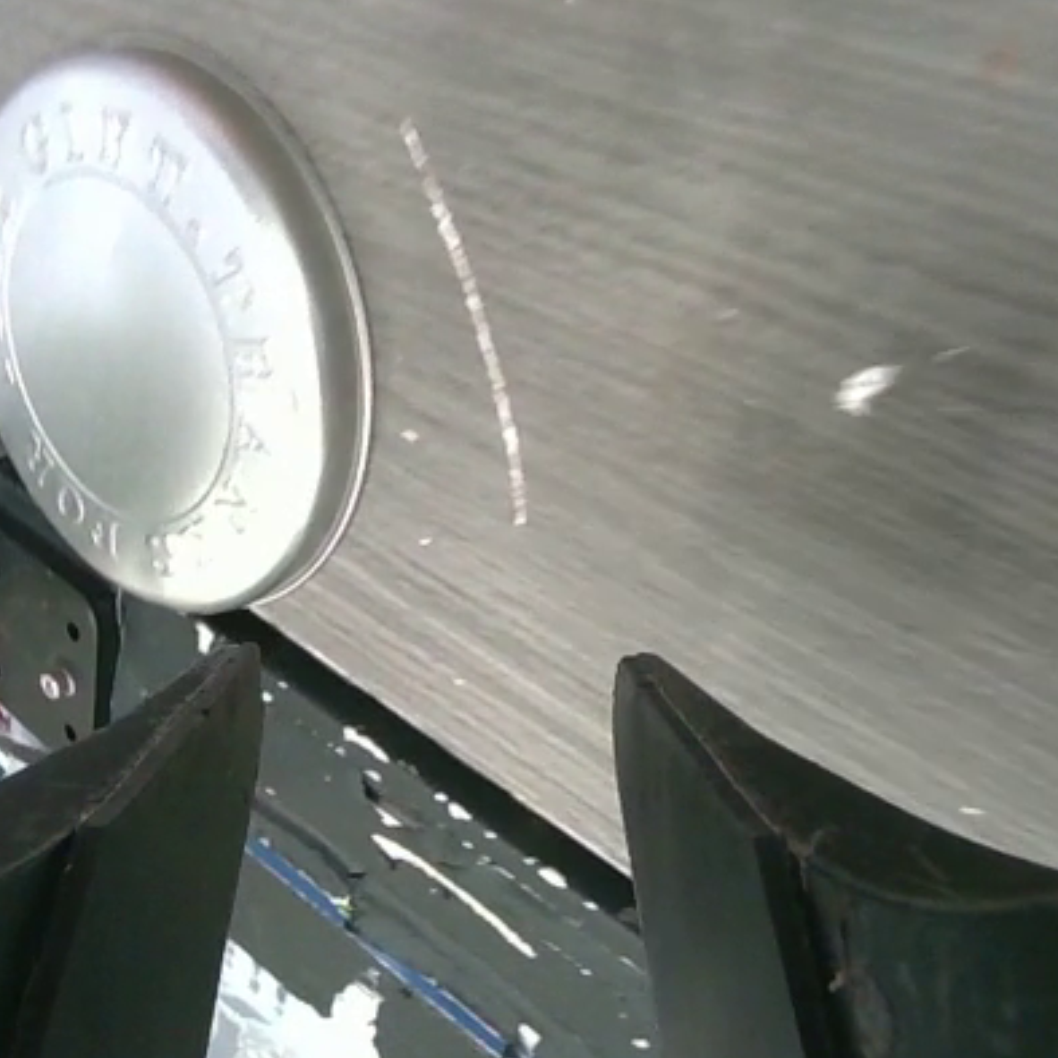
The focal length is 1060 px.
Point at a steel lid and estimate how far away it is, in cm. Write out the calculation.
Position in the image: (162, 299)
Endpoints: (112, 48), (224, 609)
Span in pixels = √((224 - 112)² + (609 - 48)²) = 572 px
Physical span ≈ 12.6 cm
Depth = focal length · physical span / span in pixels = 1060 · 12.6 / 572 = 23.3 cm
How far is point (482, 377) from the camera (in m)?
0.20
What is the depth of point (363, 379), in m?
0.22
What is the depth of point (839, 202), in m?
0.16
